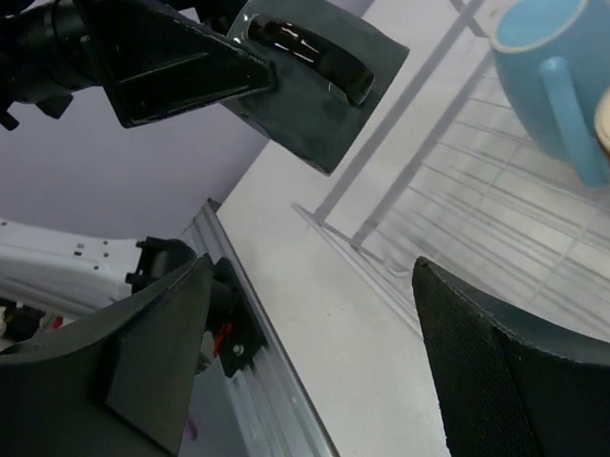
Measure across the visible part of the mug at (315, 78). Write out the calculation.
Actual span ≈ 8.3 cm
Endpoints: (231, 24), (370, 114)
Apparent span = √((370 - 231)² + (114 - 24)²) = 166 px
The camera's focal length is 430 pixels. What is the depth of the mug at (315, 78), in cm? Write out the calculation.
Depth = focal length × actual span / apparent span = 430 × 8.3 / 166 = 21.5 cm
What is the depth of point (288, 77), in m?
0.22
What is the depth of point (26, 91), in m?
0.28
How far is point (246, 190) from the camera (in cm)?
76.2
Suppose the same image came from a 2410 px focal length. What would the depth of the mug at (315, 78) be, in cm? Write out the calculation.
Depth = focal length × actual span / apparent span = 2410 × 8.3 / 166 = 120.5 cm
